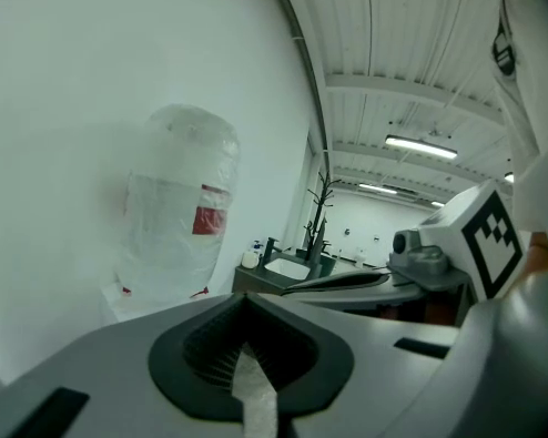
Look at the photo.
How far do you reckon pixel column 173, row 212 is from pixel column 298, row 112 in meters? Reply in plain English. My estimate is 1.71 meters.
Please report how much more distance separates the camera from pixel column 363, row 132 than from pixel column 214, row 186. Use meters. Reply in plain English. 2.40 meters.
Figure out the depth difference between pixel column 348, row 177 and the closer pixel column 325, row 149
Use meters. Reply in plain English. The gap is 1.33 meters.
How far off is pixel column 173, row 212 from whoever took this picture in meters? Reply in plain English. Roughly 0.27 meters from the viewpoint.
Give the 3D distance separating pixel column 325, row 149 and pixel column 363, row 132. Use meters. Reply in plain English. About 0.85 meters.
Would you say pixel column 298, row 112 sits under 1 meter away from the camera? No
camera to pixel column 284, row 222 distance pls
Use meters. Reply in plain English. 1.84 meters.
